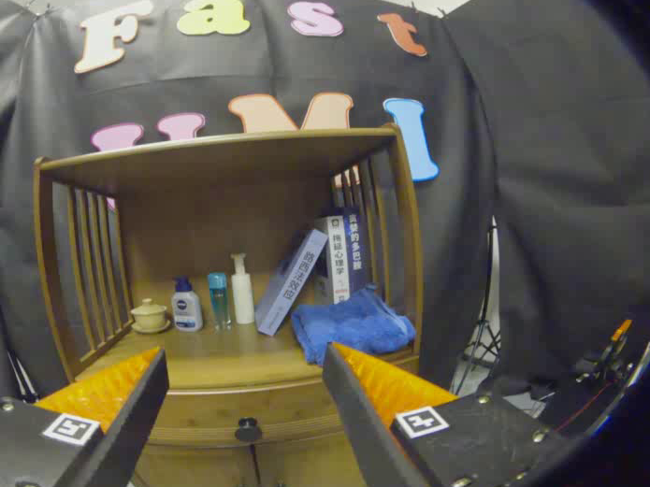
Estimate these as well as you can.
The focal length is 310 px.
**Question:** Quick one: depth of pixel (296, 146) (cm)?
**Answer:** 44.8 cm

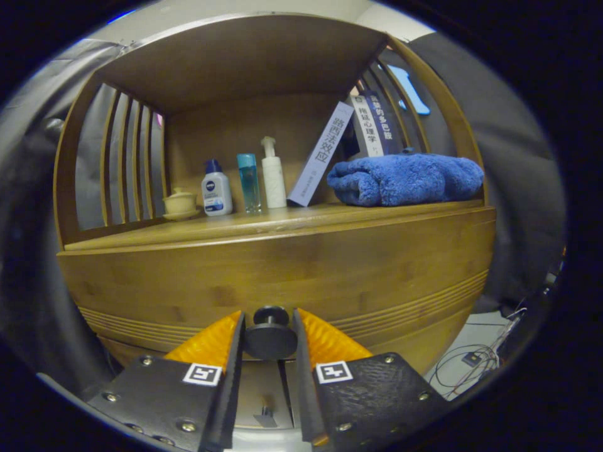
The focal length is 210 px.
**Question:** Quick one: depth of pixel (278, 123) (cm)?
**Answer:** 49.7 cm

